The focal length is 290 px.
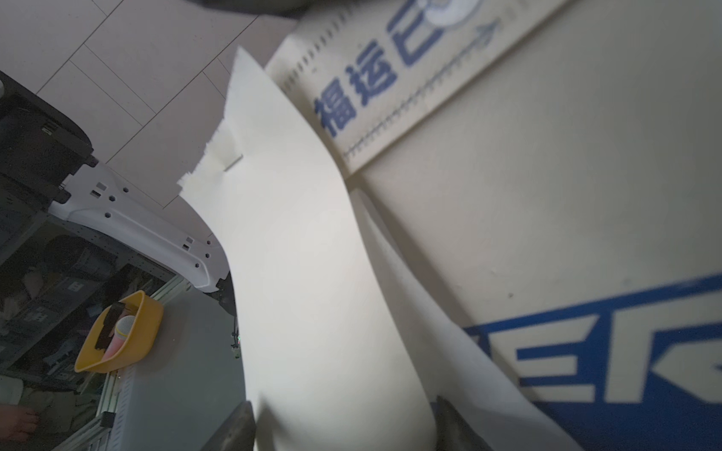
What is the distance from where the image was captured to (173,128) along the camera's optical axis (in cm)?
59.3

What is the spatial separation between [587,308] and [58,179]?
43.0 centimetres

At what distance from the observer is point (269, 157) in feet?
0.27

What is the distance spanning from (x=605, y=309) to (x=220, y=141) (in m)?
0.11

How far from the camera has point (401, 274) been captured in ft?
0.25

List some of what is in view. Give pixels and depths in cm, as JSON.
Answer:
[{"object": "white takeout receipt", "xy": [300, 267], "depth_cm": 8.2}]

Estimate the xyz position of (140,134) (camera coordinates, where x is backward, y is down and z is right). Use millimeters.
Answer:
(-581, -175, -459)

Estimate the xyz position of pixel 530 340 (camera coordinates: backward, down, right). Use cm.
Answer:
(-7.5, 2.8, 4.3)

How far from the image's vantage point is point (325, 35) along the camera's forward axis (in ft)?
0.23

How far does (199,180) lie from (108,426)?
0.80 meters

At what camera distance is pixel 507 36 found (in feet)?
0.18

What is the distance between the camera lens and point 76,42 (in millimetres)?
477

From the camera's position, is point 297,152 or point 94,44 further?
point 94,44

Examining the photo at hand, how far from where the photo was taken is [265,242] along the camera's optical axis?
8.9 cm

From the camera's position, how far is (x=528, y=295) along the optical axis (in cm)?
7.2

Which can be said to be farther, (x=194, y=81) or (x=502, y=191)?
(x=194, y=81)

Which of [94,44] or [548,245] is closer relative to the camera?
[548,245]

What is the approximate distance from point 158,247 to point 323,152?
37.6cm
